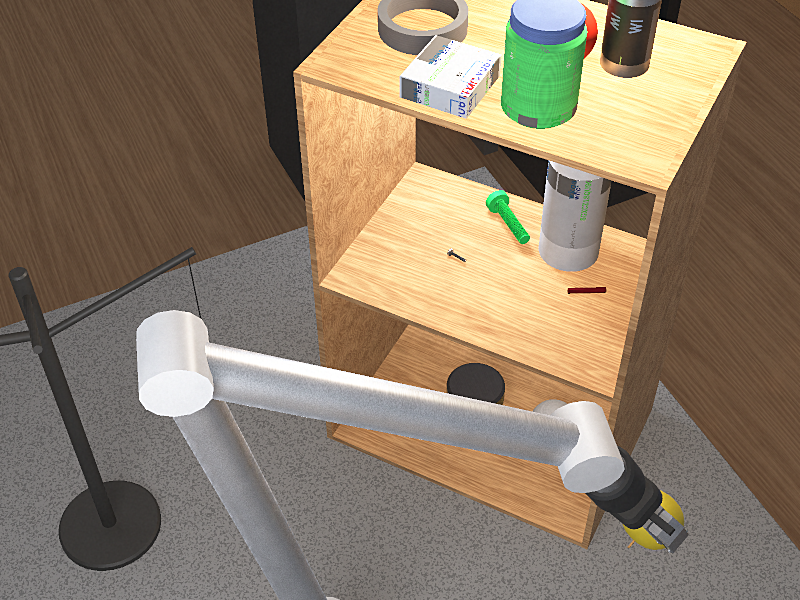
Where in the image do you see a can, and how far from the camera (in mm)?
(477,383), 1650 mm

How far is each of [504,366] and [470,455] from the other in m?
0.172

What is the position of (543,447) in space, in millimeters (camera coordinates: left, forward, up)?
(-127, 1007, -131)

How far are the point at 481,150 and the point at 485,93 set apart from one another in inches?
77.10

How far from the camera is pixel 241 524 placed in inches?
41.64

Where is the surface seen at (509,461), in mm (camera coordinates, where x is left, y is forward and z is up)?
(-154, 1599, -227)

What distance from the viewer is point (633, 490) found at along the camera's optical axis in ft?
3.603

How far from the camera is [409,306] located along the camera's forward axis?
4.507 feet

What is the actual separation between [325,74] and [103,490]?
0.644 meters

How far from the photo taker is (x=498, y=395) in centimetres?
163.4

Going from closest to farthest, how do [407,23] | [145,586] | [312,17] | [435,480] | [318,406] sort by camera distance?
[318,406], [407,23], [145,586], [435,480], [312,17]

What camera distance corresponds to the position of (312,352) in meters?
1.748

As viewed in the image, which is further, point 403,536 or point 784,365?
point 784,365

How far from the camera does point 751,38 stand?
11.294 ft

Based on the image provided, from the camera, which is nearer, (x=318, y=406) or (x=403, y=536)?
(x=318, y=406)

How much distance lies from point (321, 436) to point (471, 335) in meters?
0.391

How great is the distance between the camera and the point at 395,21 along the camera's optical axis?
4.032ft

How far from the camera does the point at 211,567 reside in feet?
4.921
